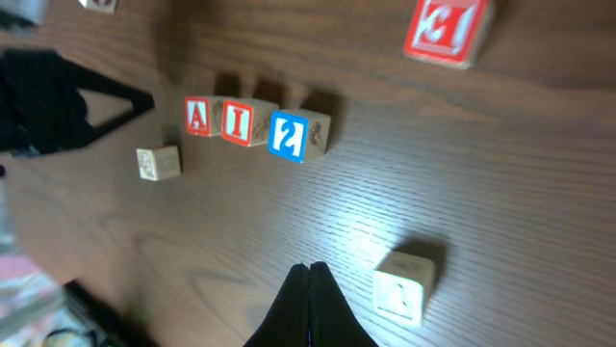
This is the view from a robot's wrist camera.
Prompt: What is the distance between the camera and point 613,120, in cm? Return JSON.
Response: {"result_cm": 14.2}

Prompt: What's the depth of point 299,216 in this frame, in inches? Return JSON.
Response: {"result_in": 10.0}

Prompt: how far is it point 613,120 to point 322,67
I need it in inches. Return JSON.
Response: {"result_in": 6.2}

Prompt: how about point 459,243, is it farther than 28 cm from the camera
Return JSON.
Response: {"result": false}

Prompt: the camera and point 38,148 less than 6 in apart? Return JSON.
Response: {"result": false}

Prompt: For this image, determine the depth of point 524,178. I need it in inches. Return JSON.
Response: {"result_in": 6.5}

